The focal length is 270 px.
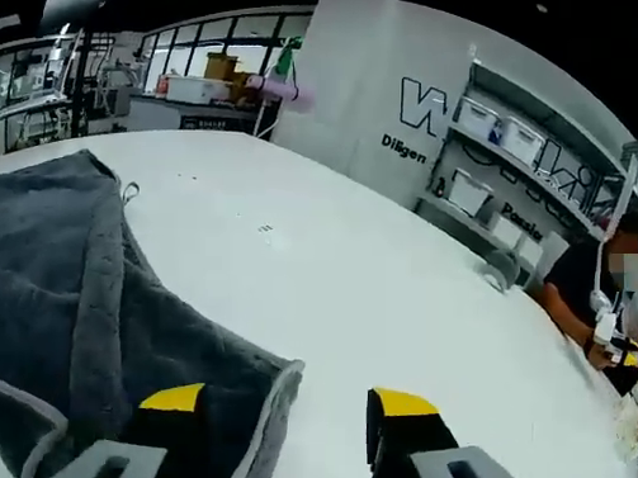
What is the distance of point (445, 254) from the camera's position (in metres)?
0.659

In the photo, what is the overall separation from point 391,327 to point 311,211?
340 mm

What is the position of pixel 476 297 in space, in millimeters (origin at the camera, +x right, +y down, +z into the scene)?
(346, 118, 500)

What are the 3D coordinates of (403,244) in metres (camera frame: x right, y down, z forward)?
(0.201, 0.010, 0.608)

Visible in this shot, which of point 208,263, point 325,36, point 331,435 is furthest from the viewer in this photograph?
point 325,36

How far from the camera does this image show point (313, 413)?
0.197 m

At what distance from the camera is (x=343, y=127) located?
7.078ft

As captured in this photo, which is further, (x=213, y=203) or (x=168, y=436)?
(x=213, y=203)

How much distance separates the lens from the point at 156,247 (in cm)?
31.9

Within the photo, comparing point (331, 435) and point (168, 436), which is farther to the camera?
point (331, 435)

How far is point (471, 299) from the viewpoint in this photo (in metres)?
0.482

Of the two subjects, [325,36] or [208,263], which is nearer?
[208,263]

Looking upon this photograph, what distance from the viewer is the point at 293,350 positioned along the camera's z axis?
25.4 centimetres

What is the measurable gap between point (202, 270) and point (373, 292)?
0.249 meters

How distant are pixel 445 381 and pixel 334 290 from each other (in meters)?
0.197

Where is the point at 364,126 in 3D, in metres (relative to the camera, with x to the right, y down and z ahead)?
(0.398, -0.949, 2.083)

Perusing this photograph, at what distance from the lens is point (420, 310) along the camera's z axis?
0.393 m

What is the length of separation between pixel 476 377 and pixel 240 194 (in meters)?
0.560

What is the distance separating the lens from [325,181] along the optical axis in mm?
885

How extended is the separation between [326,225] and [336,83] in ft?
6.595

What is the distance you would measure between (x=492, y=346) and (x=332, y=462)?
1.162ft

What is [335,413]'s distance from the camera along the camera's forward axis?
7.95 inches

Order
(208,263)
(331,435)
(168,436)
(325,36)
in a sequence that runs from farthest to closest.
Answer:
(325,36) > (208,263) > (331,435) > (168,436)
